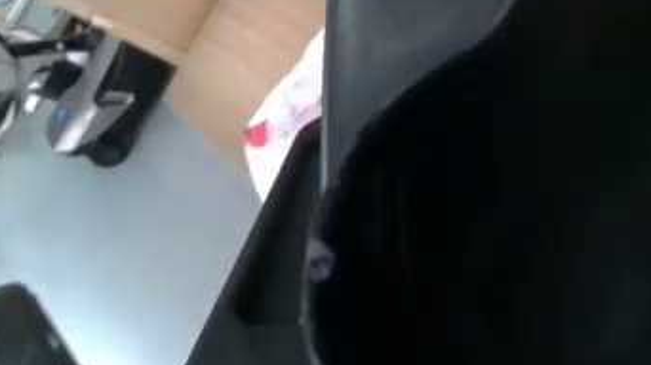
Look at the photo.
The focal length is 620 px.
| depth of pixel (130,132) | 2.09m. |
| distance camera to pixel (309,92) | 0.51m. |
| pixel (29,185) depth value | 2.49m. |
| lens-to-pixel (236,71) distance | 0.71m. |
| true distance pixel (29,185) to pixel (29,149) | 0.19m. |
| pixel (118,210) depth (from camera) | 2.06m. |
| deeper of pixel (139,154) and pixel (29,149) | Pixel (29,149). |
